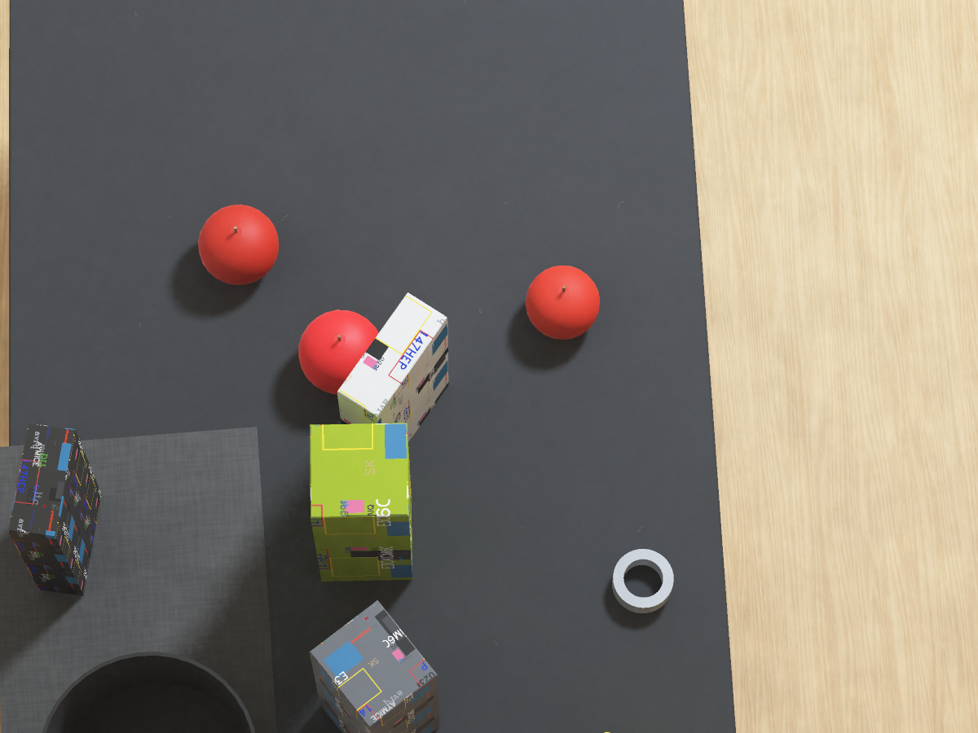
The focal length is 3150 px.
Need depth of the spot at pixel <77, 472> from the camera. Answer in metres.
2.44 metres
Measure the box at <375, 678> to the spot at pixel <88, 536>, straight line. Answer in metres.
0.32 metres
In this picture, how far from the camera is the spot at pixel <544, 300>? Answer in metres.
2.58 metres
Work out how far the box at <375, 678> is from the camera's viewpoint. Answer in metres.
2.34 metres
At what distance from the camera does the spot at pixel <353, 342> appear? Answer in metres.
2.56 metres
